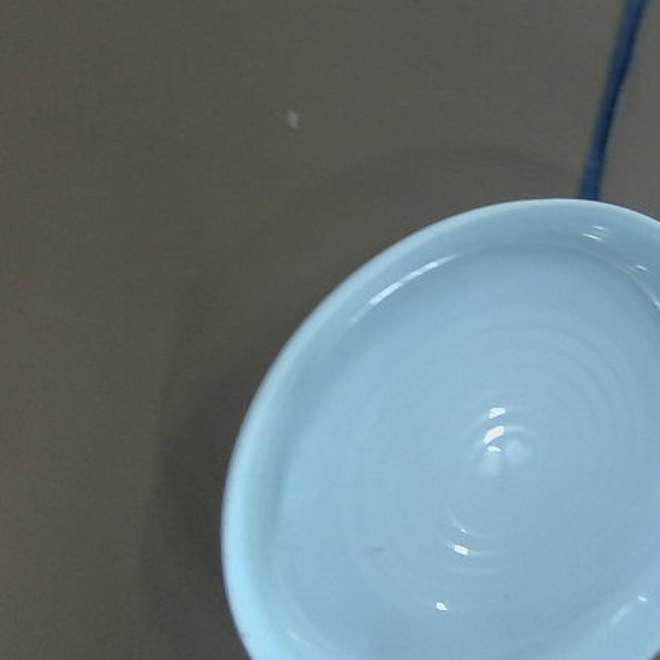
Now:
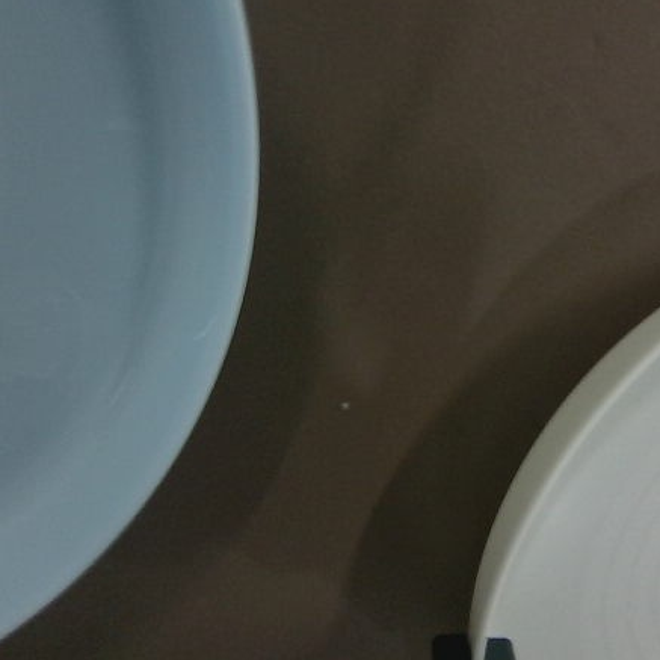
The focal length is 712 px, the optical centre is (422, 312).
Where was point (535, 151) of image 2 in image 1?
out of view
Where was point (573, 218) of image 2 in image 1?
out of view
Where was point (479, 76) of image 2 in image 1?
out of view
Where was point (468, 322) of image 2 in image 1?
out of view
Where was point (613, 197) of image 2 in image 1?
out of view
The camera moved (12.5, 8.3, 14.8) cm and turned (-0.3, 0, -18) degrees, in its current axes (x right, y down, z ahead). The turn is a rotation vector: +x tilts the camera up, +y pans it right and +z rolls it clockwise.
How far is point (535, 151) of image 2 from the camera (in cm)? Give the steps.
Match in image 1: out of view, so can't triangulate
Depth ≈ 13.8 cm
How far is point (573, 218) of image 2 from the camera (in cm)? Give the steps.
Match in image 1: out of view, so can't triangulate
Depth ≈ 14.4 cm
